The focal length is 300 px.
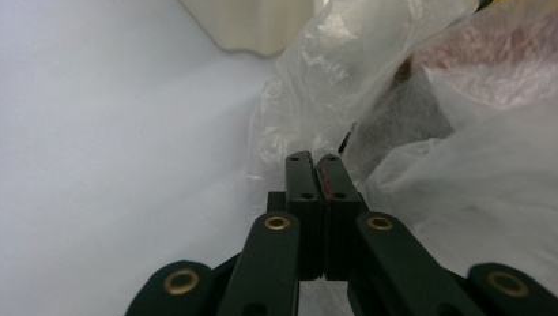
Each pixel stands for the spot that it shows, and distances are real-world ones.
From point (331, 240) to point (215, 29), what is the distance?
115mm

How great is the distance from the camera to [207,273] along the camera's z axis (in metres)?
0.060

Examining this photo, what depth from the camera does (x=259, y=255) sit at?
0.206ft

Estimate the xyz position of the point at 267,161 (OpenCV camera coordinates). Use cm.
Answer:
(-0.5, 0.1, 12.8)

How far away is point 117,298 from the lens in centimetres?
10.1

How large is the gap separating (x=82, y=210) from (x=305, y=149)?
9.2 centimetres

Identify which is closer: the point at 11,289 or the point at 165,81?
the point at 11,289

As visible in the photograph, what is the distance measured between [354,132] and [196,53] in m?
0.090

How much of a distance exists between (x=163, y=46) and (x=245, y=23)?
0.050 m

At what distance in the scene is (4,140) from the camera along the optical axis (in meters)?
0.127

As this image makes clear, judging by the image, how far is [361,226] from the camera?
72mm

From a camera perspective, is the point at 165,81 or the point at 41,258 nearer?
the point at 41,258

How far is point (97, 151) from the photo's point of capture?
126 mm

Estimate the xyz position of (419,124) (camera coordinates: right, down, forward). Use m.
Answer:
(0.071, -0.017, 0.147)

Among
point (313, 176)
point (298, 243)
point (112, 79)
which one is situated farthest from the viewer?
point (112, 79)

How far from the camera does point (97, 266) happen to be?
0.105m

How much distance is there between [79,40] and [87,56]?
0.013 m

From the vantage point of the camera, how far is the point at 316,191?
8.8 centimetres

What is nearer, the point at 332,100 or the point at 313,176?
the point at 313,176

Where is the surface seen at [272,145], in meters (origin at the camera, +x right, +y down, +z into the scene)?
(-0.003, -0.006, 0.129)

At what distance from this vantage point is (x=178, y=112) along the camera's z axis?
13.6 centimetres

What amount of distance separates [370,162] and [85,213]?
12.5 cm

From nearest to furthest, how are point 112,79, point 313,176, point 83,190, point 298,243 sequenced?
point 298,243 → point 313,176 → point 83,190 → point 112,79
